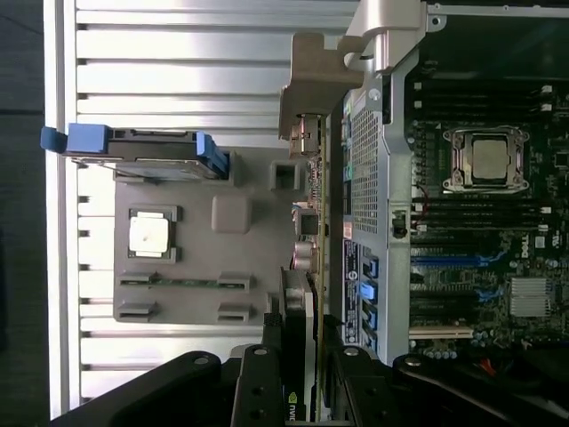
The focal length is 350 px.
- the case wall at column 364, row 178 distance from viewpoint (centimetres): 31.3
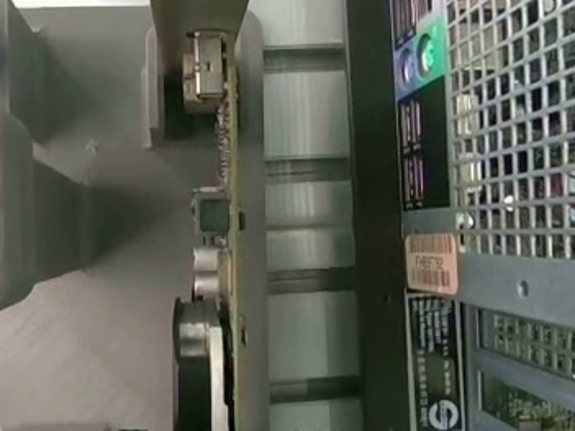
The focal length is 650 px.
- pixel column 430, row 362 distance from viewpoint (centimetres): 22.5
